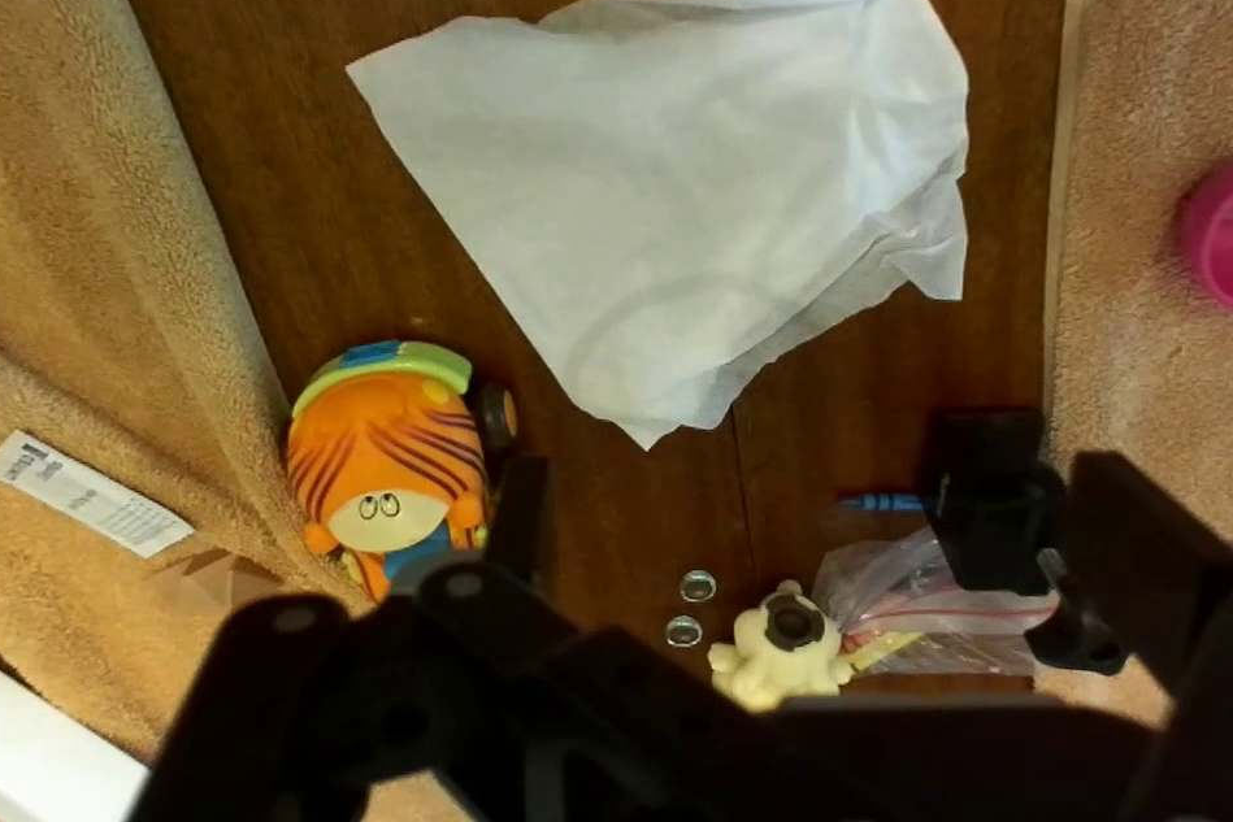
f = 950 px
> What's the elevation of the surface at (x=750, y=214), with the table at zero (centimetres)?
Around 1.8 centimeters.
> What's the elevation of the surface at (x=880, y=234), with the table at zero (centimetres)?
Around 2.7 centimeters.
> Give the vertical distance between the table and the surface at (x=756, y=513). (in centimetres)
Around 0.0 centimeters.
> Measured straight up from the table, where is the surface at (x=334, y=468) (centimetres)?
Around 5.9 centimeters.
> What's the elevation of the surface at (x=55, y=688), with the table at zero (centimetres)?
Around 3.1 centimeters.
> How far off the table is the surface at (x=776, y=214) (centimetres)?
Around 2.2 centimeters.
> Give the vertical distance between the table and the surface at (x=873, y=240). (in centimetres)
Around 2.3 centimeters.
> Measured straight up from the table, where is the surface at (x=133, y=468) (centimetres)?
Around 2.4 centimeters.
